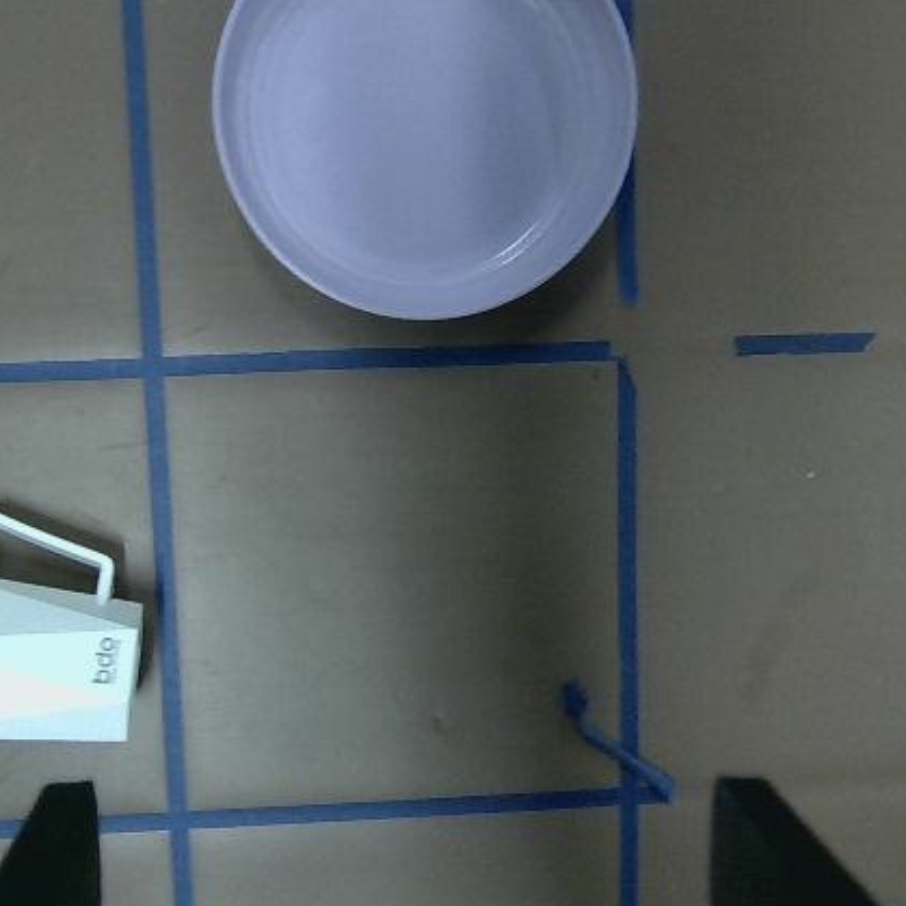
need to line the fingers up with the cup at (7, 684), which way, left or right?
left

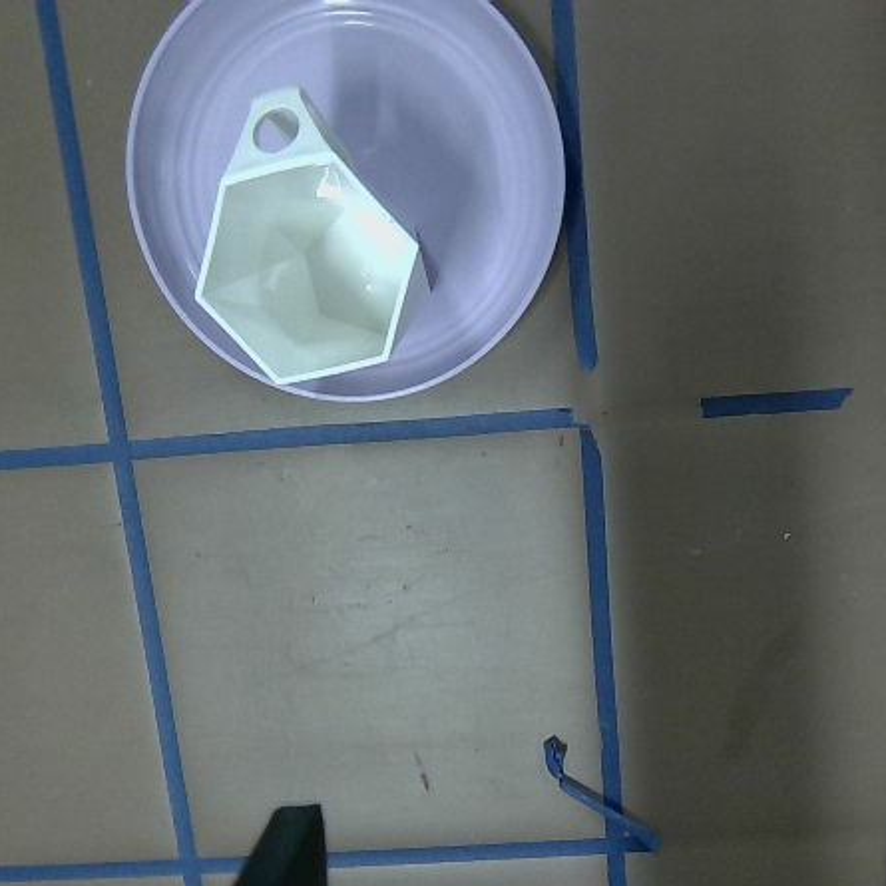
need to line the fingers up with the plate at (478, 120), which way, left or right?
left

